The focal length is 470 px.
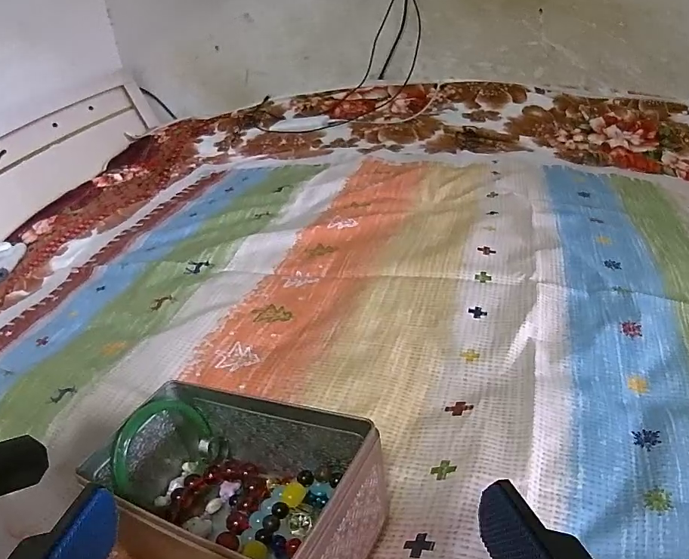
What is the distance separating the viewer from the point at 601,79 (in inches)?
36.45

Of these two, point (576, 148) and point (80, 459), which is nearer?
point (80, 459)

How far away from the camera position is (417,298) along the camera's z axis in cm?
42.4

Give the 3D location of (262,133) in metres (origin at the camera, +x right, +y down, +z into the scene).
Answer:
(-0.192, -0.364, 1.091)

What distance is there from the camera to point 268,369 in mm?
363

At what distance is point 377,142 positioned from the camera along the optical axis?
935 mm

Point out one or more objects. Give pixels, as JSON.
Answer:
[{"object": "red bead bracelet", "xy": [224, 475]}, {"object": "green bangle", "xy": [154, 410]}]

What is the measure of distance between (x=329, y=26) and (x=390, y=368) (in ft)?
3.408

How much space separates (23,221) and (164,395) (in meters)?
0.970

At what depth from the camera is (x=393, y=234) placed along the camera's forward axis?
549mm

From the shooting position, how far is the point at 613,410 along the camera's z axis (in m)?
0.276

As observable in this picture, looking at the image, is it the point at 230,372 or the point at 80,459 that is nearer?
the point at 80,459

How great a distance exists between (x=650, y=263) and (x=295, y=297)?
1.267 ft

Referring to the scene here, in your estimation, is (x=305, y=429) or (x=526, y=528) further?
(x=305, y=429)

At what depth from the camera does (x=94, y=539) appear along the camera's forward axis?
73 mm

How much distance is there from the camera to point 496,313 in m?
0.386

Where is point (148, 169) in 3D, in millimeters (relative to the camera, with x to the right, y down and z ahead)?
(-470, -287, 1053)

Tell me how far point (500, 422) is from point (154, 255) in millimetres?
508
